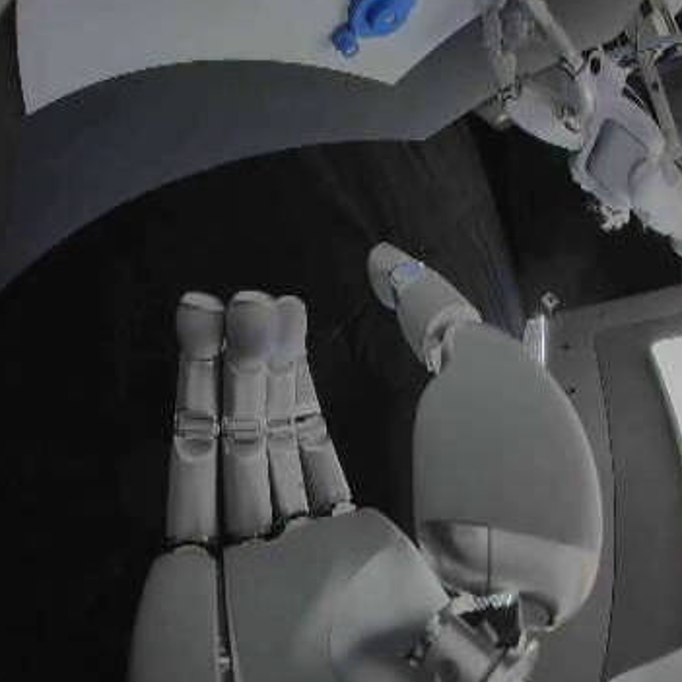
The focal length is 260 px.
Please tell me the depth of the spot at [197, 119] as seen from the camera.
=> 0.192 m, roughly.
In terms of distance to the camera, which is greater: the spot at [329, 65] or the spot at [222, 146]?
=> The spot at [222, 146] is farther.
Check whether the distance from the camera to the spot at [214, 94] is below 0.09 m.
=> no
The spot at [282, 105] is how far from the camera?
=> Roughly 0.255 m.
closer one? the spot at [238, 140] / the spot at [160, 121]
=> The spot at [160, 121] is closer.
